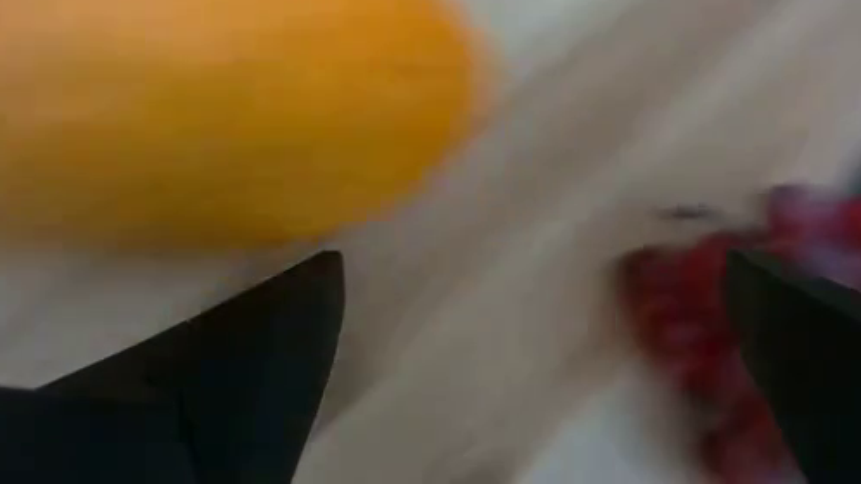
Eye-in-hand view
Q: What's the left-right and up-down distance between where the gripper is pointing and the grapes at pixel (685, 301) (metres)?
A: 0.047 meters right, then 0.032 meters down
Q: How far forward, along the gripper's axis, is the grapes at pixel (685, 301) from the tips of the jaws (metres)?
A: about 0.041 meters
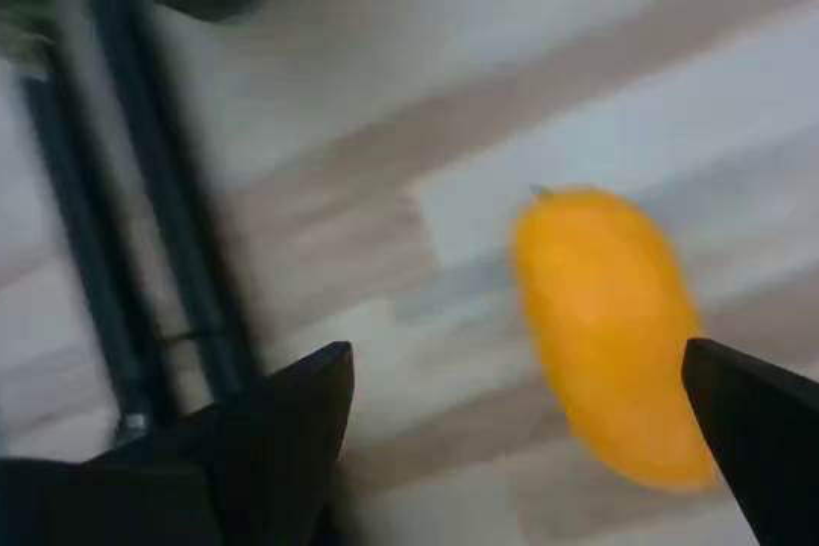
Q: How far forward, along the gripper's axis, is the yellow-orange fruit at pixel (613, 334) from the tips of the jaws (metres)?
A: about 0.066 meters
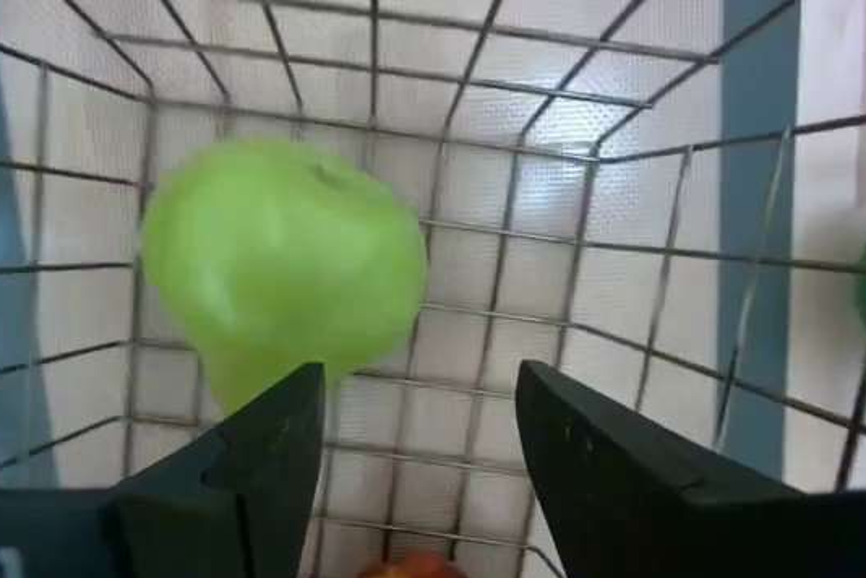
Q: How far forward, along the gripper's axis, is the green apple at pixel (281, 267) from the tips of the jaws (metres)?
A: about 0.029 meters
